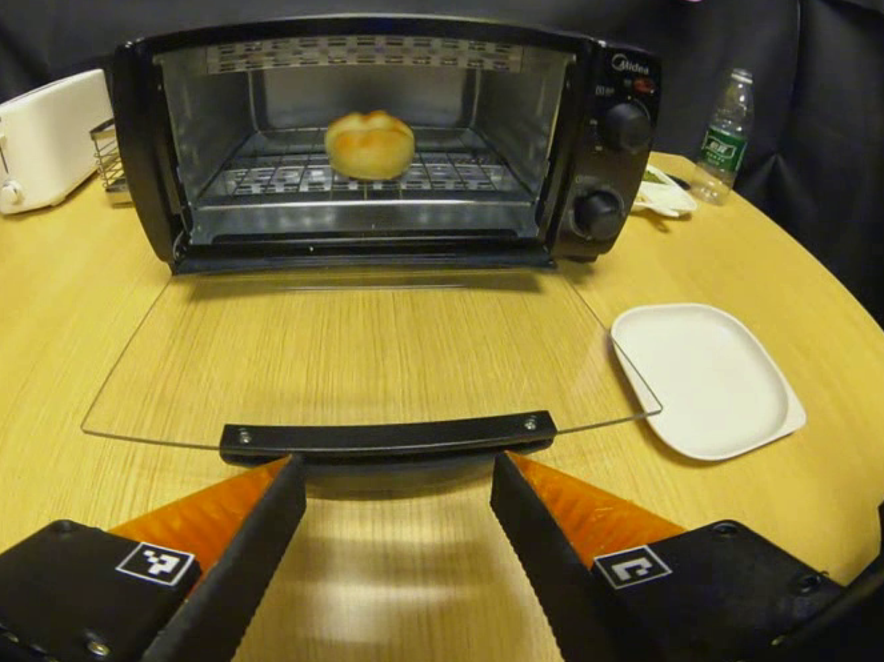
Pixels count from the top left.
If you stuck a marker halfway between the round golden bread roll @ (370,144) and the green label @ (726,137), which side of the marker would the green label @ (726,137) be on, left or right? Right
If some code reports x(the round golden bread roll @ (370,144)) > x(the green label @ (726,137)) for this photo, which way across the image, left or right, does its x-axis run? Left
